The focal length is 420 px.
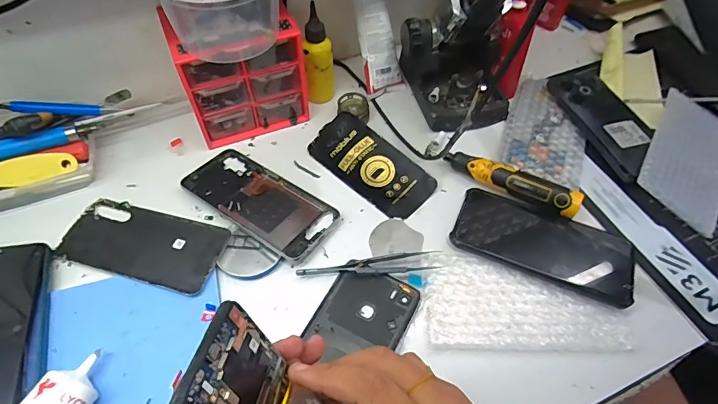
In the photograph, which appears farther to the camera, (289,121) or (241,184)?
(289,121)

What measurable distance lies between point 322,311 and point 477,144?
0.268 metres

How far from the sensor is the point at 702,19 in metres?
0.240

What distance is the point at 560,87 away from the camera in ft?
1.753

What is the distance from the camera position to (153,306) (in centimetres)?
36.9

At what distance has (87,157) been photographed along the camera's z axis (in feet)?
1.455

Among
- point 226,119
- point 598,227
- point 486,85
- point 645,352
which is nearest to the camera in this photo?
point 645,352

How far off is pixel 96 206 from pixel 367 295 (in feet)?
0.961

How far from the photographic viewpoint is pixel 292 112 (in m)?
0.509

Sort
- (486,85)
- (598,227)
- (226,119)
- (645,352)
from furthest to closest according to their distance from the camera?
(486,85), (226,119), (598,227), (645,352)

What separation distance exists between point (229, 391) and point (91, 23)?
416mm

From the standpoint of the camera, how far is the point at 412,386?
0.231m

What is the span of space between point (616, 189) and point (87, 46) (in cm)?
59.0

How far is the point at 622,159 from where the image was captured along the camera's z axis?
466 mm

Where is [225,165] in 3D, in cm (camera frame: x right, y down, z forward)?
(-14.8, -4.1, 47.2)

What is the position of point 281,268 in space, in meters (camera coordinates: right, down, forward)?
(-0.074, 0.063, 0.403)

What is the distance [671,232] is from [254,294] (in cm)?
41.6

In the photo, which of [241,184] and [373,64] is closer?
[241,184]

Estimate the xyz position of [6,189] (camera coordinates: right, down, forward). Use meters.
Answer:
(-0.350, -0.012, 0.422)

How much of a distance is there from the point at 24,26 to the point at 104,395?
354mm

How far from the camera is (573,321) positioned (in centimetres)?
36.8

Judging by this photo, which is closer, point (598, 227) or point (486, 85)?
point (598, 227)

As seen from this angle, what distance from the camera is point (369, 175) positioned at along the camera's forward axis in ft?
1.537
